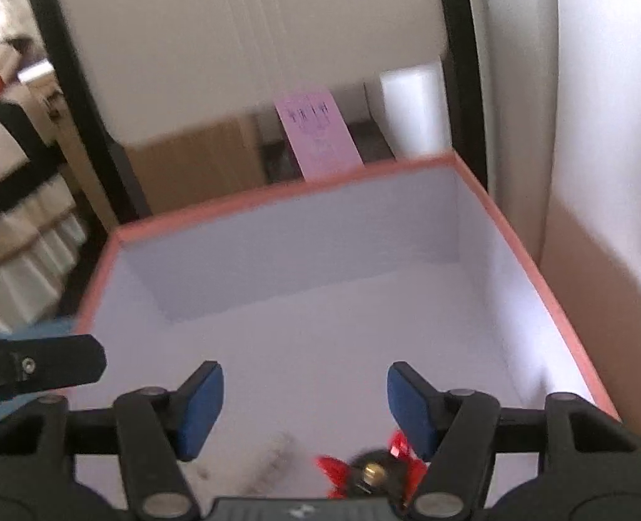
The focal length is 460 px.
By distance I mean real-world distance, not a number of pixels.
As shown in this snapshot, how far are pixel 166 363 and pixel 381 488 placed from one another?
10.34 inches

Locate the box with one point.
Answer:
(278,199)

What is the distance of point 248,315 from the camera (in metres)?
0.432

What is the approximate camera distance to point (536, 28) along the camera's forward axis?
0.851 feet

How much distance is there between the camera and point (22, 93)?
0.880 metres

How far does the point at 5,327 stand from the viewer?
2.185 ft

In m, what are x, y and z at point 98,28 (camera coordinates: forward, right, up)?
(0.299, -0.172, 0.181)

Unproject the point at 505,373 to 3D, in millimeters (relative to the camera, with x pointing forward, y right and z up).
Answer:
(326, 141, -86)

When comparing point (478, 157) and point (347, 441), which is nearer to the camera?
point (347, 441)

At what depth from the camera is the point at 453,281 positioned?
0.409 meters

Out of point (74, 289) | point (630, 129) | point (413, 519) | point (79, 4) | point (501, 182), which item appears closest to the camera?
point (413, 519)

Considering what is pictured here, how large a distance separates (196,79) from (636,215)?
1.079 feet

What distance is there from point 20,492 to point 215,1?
1.136 ft

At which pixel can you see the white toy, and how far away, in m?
(262, 462), 0.285 m

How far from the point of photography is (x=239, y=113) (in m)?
0.363

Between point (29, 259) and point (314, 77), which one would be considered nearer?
point (314, 77)

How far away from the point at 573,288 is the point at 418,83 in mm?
541

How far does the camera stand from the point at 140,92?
0.336 meters

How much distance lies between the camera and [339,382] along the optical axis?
0.358m
